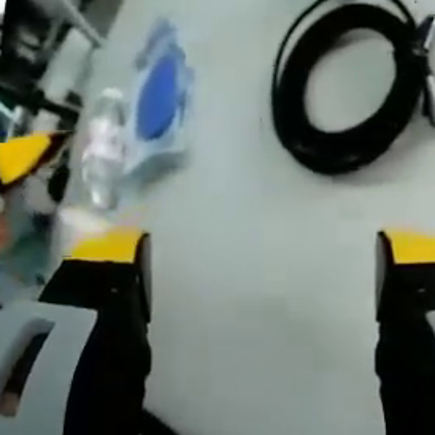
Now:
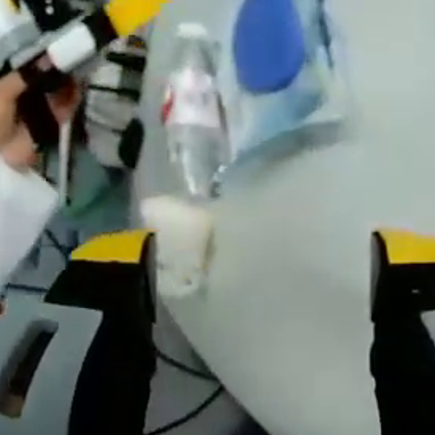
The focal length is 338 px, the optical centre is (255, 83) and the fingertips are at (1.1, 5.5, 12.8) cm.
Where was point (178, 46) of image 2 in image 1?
[102, 103]
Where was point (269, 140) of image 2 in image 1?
[143, 164]
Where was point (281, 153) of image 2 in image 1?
[151, 177]
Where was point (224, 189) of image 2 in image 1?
[118, 205]
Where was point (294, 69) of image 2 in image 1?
[166, 124]
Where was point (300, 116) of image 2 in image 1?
[162, 151]
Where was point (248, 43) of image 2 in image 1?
[146, 106]
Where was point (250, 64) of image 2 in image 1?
[144, 120]
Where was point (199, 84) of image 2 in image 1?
[111, 130]
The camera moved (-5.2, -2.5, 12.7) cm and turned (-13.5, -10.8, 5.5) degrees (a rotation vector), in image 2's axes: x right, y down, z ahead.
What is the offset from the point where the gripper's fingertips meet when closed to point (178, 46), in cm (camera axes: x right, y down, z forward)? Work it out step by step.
Match in image 1: (102, 103)
Lens distortion: too large to triangulate
Depth by eye ≈ 33.7 cm
Right of the camera ≈ -7.9 cm
Down from the camera ≈ -3.7 cm
Offset = (right, down, depth) − fingertips = (-7.9, -3.7, 33.7) − (1.1, 5.5, 12.8) = (-9.0, -9.2, 20.9) cm
If I closed now, would that point be between the fingertips? no
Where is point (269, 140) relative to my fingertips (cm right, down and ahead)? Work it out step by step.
Match in image 1: (143, 164)
Lens distortion: too large to triangulate
Depth by eye ≈ 20.5 cm
Right of the camera = (x − centre x) × depth / focal length = (269 − 255) × 20.5 / 338 = 0.8 cm
Down from the camera = (y − centre y) × depth / focal length = (140 − 83) × 20.5 / 338 = 3.5 cm
Offset = (right, down, depth) − fingertips = (0.8, 3.5, 20.5) − (1.1, 5.5, 12.8) = (-0.3, -2.0, 7.7) cm
If I closed now, would that point be between the fingertips? no
